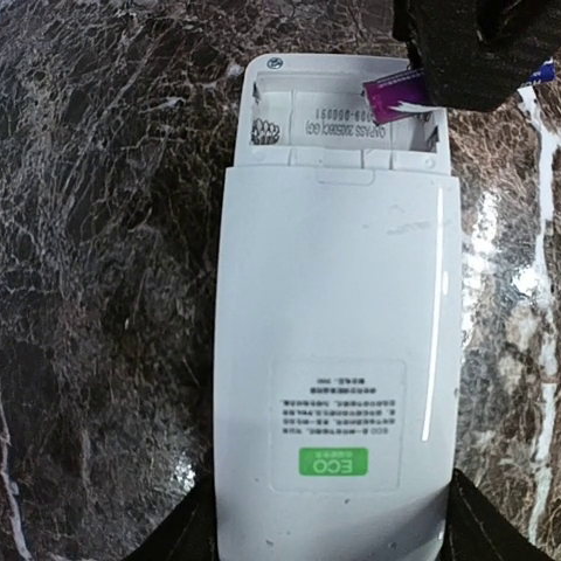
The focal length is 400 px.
The sideways direction that takes the gripper toward the spring contact at pixel (264, 131) is left.
Toward the remote control at pixel (338, 351), the spring contact at pixel (264, 131) needs a camera-frame move of 1.8 centimetres right, 5.2 centimetres down and 1.1 centimetres back.
